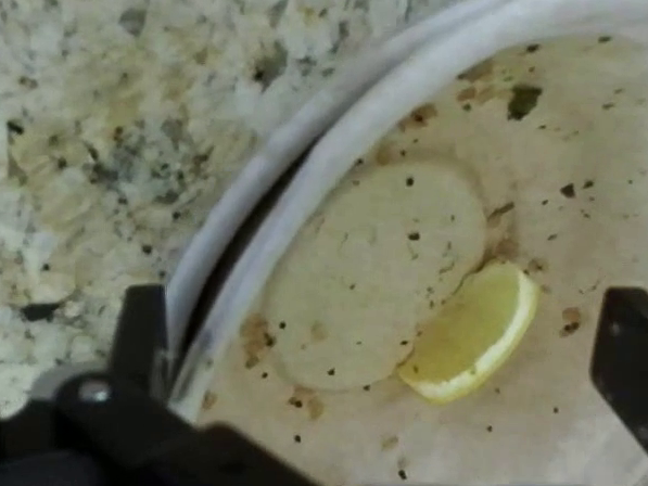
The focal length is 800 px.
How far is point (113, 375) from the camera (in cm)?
12.2
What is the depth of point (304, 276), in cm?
25.0
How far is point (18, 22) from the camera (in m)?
0.190
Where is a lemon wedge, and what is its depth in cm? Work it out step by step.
Position in the image: (470, 330)
Opposite edges: (415, 392), (530, 276)
Size in the image = √((530 − 415)² + (392 − 276)²) = 163 px
Actual size ≈ 5.6 cm
Depth = focal length × actual size / size in the image = 800 × 5.6 / 163 = 27.5 cm
